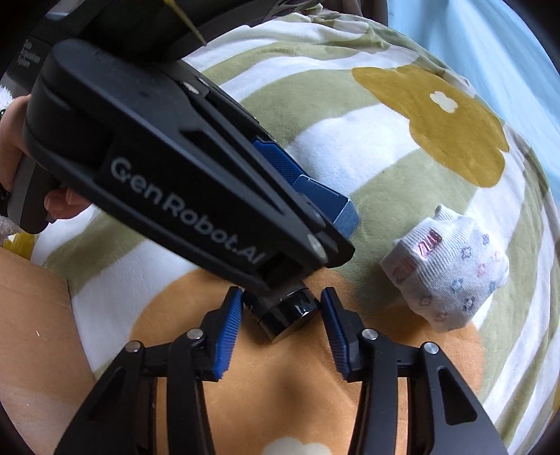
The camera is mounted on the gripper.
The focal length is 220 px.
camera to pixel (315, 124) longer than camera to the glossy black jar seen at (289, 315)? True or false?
true
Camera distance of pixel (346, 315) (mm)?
89 mm
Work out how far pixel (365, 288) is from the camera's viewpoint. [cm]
11.7 cm
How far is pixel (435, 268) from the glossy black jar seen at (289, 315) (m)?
0.078 m
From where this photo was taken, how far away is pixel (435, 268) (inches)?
3.3 in
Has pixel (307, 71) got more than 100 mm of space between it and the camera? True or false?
true
